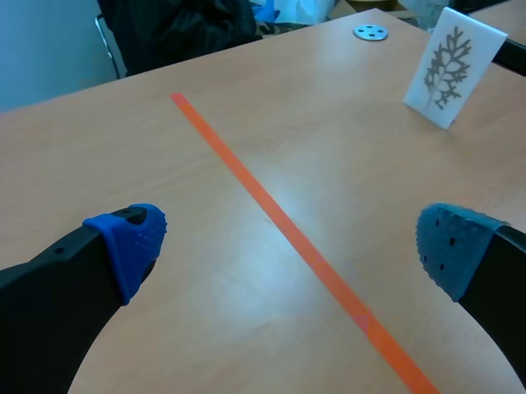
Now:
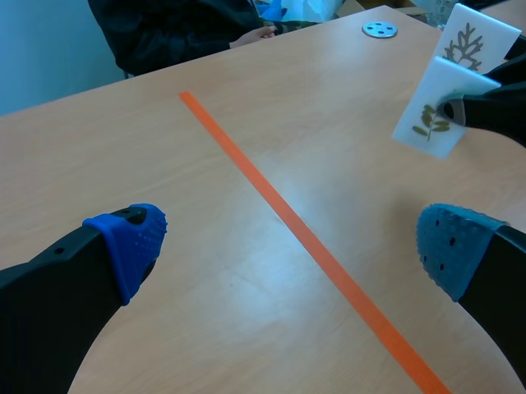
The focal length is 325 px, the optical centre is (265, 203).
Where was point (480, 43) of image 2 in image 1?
[468, 46]
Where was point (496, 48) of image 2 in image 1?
[483, 52]
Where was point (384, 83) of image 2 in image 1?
[375, 85]
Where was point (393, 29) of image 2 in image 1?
[384, 32]
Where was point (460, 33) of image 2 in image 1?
[449, 36]
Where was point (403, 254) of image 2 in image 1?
[394, 255]
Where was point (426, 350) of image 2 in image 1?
[415, 351]
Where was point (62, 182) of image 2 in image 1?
[52, 184]
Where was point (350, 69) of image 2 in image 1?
[342, 71]
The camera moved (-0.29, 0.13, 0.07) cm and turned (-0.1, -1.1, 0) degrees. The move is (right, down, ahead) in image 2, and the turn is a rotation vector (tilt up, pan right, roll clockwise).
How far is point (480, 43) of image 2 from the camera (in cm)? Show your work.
In image 1: (468, 46)
Lens distortion: small
With the camera's turn undone = (468, 46) rotated by (0.1, 1.1, 0) degrees = (477, 43)
Disparity in x = 477 - 480 = -3 px, too small to triangulate
Depth by eye ≈ 42.4 cm
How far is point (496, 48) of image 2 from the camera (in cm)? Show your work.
In image 1: (483, 52)
Lens distortion: small
With the camera's turn undone = (483, 52) rotated by (0.1, 1.1, 0) degrees = (492, 49)
Disparity in x = 492 - 496 = -4 px, too small to triangulate
Depth by eye ≈ 41.3 cm
